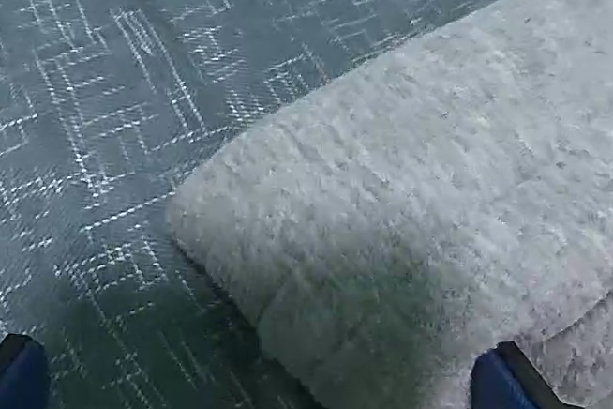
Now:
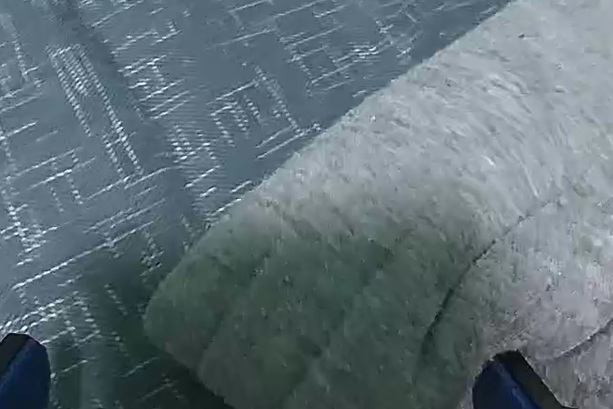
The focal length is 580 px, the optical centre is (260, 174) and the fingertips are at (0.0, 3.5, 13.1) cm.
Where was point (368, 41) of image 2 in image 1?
[400, 30]
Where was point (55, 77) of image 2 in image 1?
[121, 37]
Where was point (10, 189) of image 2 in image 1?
[78, 136]
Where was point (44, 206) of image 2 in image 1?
[111, 154]
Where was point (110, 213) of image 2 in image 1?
[175, 164]
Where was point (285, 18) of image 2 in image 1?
[326, 3]
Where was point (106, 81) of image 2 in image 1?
[168, 44]
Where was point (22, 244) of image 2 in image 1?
[89, 189]
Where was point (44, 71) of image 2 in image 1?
[109, 32]
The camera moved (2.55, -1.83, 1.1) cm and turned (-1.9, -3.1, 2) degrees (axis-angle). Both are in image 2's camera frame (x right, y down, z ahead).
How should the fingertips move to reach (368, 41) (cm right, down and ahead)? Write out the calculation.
Same point in image 1: (400, 30)
Lens distortion: small
Corrected for the turn = (400, 30) rotated by (1.9, 3.1, -2) degrees = (430, 2)
Parallax in x = 430 − 368 = 62 px
Pixels from centre = 430 − 260 = 170 px
Depth = (focal length × move right − pixels from centre × move ahead) / parallax = (580 × 2.55 − 170 × 1.1) / 62 = (1479 − 187) / 62 = 1292 / 62 = 20.8 cm
Right of the camera ≈ 4.0 cm
Down from the camera ≈ -4.9 cm
From the fingertips = (right, down, depth) − fingertips = (4.0, -4.9, 20.8) − (0.0, 3.5, 13.1) = (4.0, -8.4, 7.7) cm
Would closing now pinch that exact spot? no
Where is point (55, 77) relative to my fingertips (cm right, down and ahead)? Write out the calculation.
Same point in image 1: (121, 37)
Lens distortion: large, but it has little effect on this depth
Corrected for the turn = (121, 37) rotated by (1.9, 3.1, -2) degrees = (148, 23)
Parallax in x = 148 − 55 = 93 px
Pixels from centre = 148 − 260 = -112 px
Depth = (focal length × move right − pixels from centre × move ahead) / parallax = (580 × 2.55 − (-112) × 1.1) / 93 = (1479 − (-123.2)) / 93 = 1602.2 / 93 = 17.2 cm
Right of the camera ≈ -6.4 cm
Down from the camera ≈ -3.0 cm
From the fingertips = (right, down, depth) − fingertips = (-6.4, -3.0, 17.2) − (0.0, 3.5, 13.1) = (-6.4, -6.5, 4.1) cm
Would closing now pinch that exact spot? no
